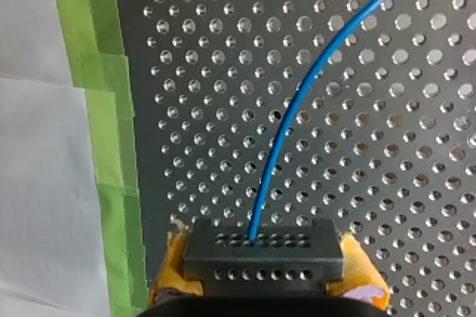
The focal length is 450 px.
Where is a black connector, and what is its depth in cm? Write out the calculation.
Pixel: (261, 248)
Endpoints: (184, 257), (341, 257)
Span in pixels = 341 - 184 = 157 px
True span ~ 4.4 cm
Distance from the camera = focal length * true span / span in pixels = 450 * 4.4 / 157 = 12.6 cm
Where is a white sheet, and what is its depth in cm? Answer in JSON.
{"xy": [6, 184], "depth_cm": 43.2}
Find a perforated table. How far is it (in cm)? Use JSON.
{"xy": [442, 162], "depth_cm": 29.4}
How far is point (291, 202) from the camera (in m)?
0.34
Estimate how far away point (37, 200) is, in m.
0.42
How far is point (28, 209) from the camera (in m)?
0.44
